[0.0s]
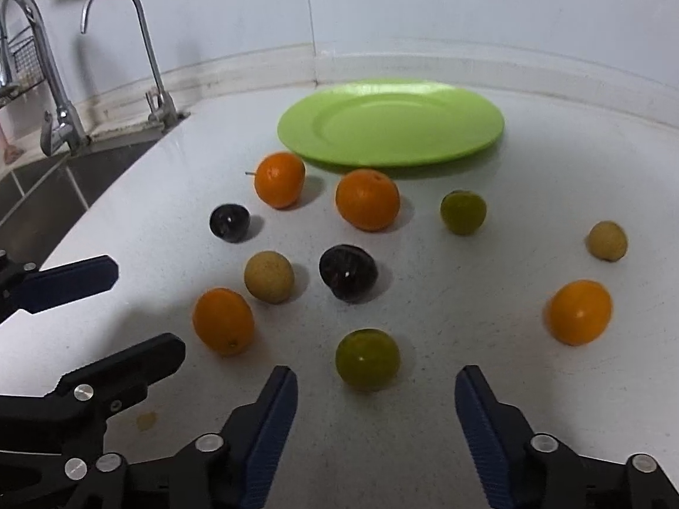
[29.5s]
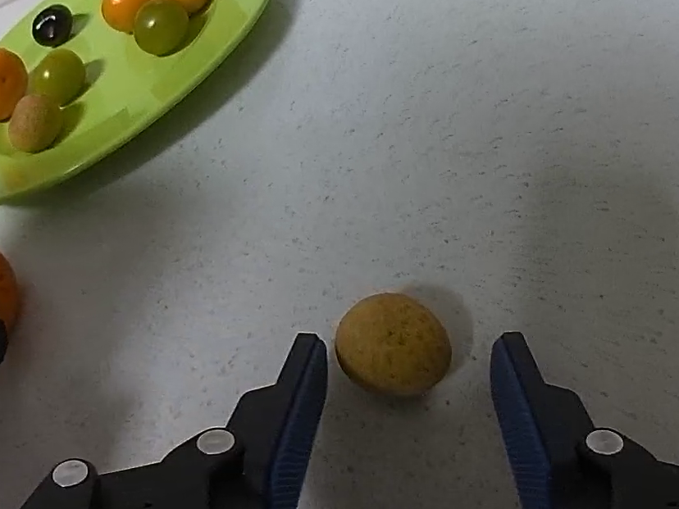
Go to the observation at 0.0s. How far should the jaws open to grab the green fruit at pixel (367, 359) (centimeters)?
Maybe 2.8 centimetres.
